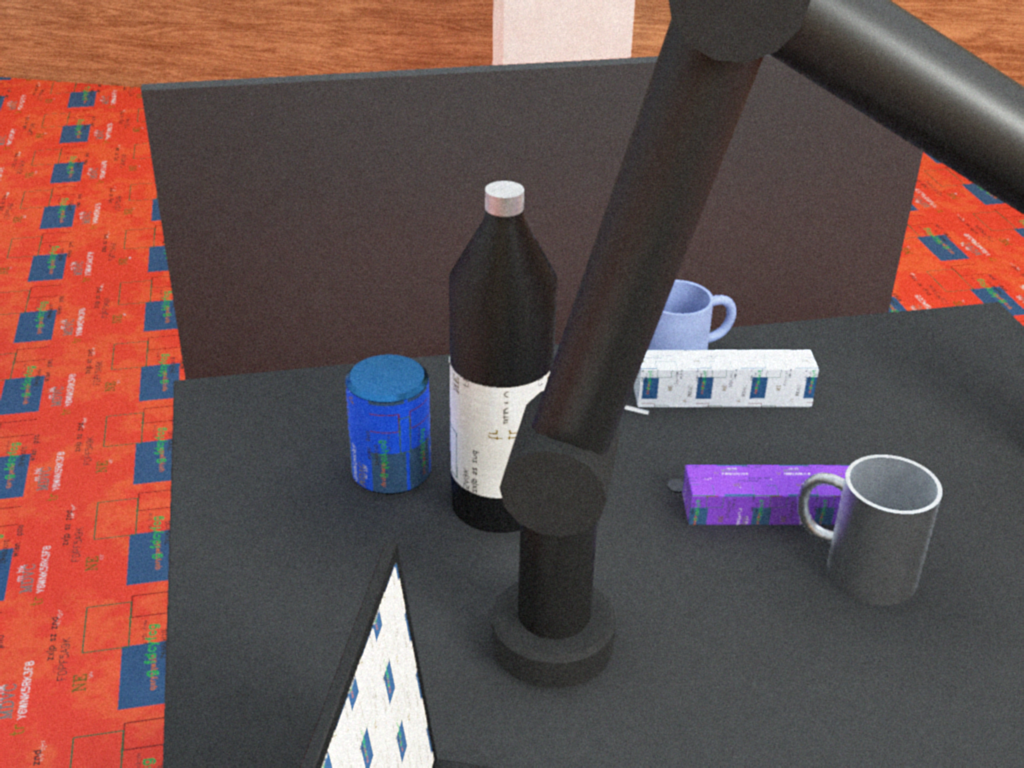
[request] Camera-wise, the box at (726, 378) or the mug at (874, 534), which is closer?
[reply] It looks like the mug is nearer.
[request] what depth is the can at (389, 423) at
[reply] 109.7 cm from the camera.
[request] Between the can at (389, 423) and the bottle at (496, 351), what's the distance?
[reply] Straight line: 15.0 cm.
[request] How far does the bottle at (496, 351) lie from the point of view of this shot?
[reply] Close to 99.8 cm.
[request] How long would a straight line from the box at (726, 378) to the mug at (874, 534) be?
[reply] ~29.1 cm
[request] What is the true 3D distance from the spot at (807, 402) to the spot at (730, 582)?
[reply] Around 28.6 cm.
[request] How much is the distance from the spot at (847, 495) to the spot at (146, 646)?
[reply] My estimate is 132.1 cm.
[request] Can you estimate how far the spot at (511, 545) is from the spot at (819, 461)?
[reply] roughly 32.2 cm
